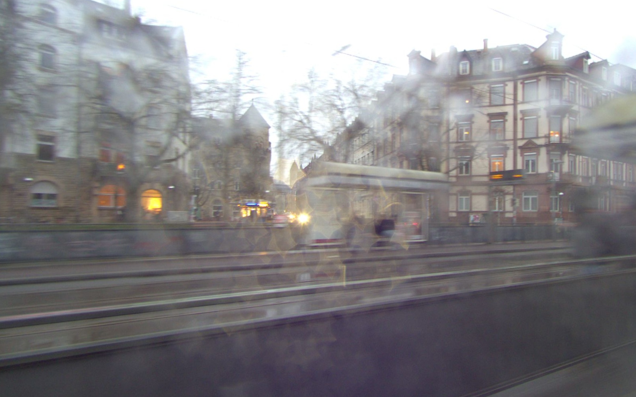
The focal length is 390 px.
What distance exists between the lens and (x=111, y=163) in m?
35.0

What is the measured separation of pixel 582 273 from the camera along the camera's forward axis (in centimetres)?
410

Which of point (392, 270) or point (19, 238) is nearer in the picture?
point (19, 238)

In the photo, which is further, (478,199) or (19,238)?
(478,199)

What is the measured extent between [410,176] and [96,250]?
965 cm

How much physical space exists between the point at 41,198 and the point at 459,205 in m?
39.0

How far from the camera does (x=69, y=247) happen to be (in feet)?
32.0

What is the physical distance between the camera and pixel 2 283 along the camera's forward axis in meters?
7.44

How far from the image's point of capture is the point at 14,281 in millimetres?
7601

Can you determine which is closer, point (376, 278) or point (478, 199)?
point (376, 278)

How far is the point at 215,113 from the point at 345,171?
37.8ft

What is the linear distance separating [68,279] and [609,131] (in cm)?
970

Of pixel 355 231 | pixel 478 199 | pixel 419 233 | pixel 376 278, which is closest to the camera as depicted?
pixel 355 231

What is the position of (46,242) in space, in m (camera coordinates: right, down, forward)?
(-6.38, 1.01, 9.54)

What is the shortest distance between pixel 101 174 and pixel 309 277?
29.4 meters

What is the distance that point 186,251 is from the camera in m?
11.1

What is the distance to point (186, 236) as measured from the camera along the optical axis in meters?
11.1

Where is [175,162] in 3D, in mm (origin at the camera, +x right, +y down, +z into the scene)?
(-14799, -3578, 41832)

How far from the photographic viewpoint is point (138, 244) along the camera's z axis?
1048 centimetres

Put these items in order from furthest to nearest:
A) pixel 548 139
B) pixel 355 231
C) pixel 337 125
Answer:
pixel 548 139 > pixel 337 125 > pixel 355 231

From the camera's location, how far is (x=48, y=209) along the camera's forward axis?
32.4 metres

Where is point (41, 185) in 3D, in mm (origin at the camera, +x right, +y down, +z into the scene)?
(-21943, -934, 32355)

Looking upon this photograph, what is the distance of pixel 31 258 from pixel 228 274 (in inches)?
178
